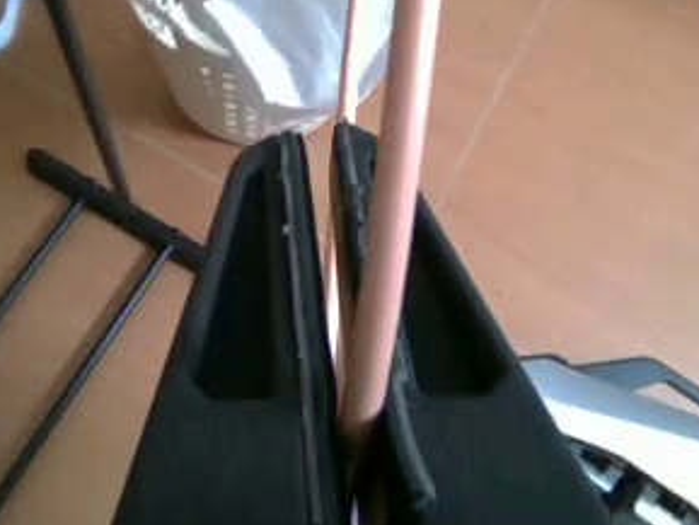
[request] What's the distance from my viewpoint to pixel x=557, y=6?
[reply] 1.500 meters
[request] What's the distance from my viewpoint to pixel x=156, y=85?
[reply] 1.342 meters
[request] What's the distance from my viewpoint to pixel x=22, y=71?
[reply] 1.320 meters
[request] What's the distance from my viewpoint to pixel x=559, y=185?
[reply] 1.379 meters
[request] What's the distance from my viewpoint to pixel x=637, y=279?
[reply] 1.341 meters
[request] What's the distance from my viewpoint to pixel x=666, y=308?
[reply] 1.329 meters
